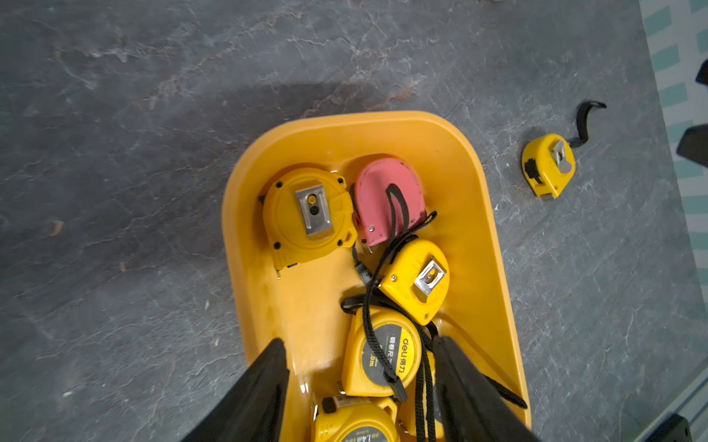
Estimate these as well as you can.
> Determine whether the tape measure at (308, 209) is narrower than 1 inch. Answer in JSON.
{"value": false}
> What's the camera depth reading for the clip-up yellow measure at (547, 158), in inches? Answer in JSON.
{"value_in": 10.1}
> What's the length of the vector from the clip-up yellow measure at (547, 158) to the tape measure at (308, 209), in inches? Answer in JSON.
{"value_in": 10.0}
